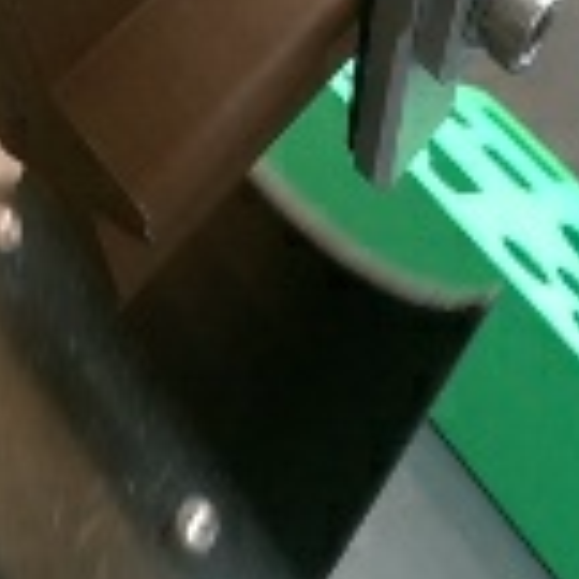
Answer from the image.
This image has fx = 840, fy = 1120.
distance camera to point [560, 469] ... 28.8 cm
distance from camera to point [426, 281] ... 30.8 cm
closer one (point [410, 276], point [372, 292]) ... point [372, 292]
front-most of point [544, 463], point [442, 356] ... point [442, 356]
spatial distance point [410, 276] to point [442, 356] ... 13.2 cm
point [265, 458] distance to camera ... 20.3 cm
distance point [426, 281] to point [560, 469] ... 6.4 cm
